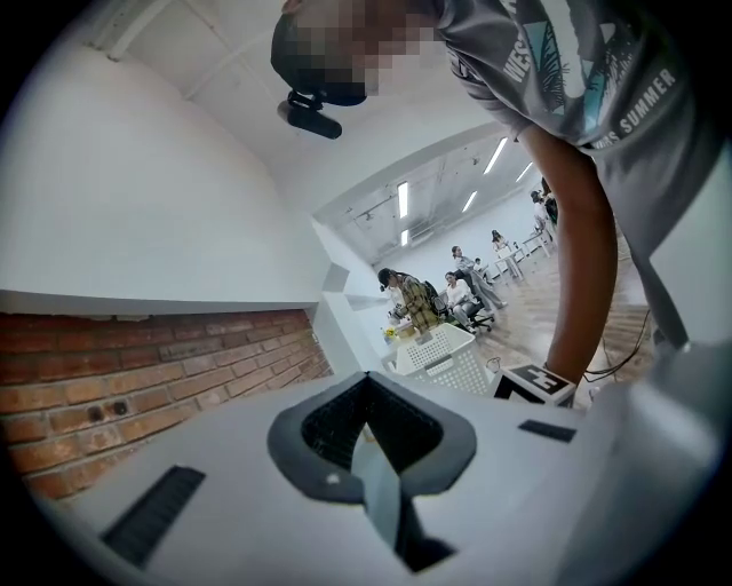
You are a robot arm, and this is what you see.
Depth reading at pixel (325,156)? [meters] 1.37
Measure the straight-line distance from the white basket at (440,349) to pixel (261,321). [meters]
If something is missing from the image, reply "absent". 0.89
